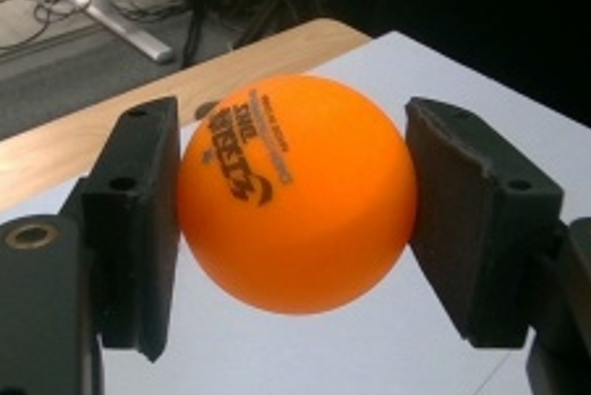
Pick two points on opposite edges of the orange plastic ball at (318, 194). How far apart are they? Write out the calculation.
Physical size ≈ 4.2 cm
Endpoints: (179, 194), (414, 194)
Size in the image = 414 - 179 = 235 px
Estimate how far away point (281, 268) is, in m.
0.095
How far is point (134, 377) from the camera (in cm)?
31.4
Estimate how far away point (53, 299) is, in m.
0.065
